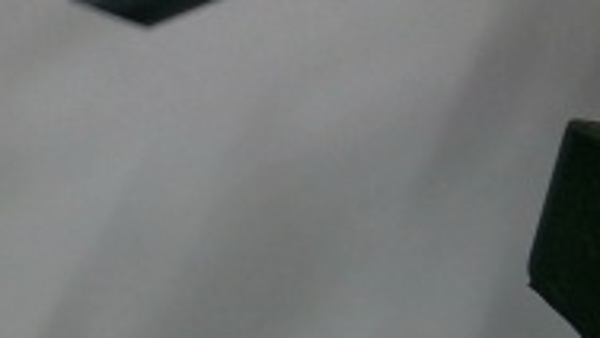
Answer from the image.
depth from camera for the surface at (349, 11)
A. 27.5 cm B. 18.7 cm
B. 18.7 cm
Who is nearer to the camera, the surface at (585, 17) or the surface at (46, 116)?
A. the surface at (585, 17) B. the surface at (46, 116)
B. the surface at (46, 116)
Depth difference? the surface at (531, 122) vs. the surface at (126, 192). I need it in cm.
2.5 cm
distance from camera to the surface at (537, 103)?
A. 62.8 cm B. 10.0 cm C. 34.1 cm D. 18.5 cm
D. 18.5 cm
